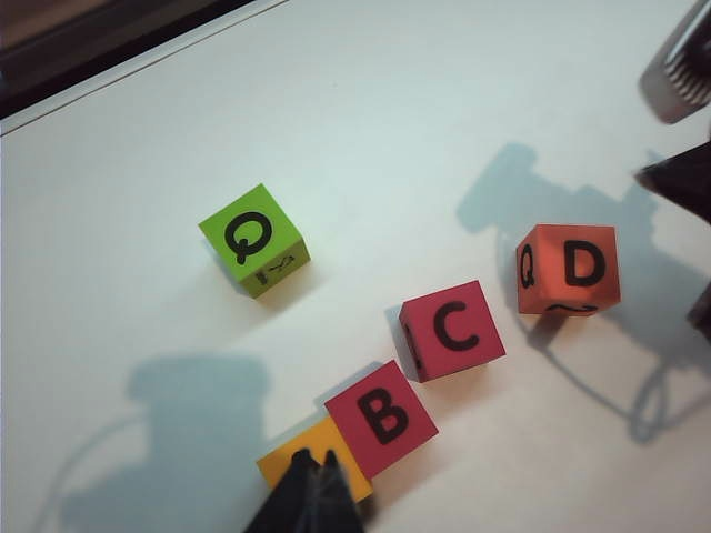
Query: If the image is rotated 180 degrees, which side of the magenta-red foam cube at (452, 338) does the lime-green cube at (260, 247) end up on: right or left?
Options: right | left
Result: right
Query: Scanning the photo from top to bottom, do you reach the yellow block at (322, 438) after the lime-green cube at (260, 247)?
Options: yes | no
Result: yes
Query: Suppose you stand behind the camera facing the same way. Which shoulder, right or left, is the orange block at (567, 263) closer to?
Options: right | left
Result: right
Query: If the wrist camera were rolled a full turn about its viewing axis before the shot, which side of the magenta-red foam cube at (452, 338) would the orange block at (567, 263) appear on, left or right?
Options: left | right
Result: right
